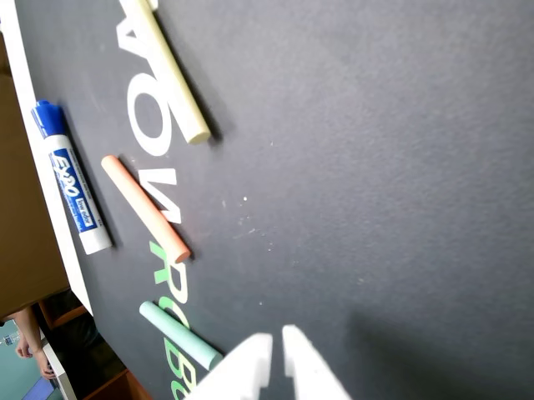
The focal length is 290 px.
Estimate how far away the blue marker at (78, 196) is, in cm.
21.9
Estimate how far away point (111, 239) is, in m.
0.233
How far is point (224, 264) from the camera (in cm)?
13.6
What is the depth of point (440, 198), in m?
0.069
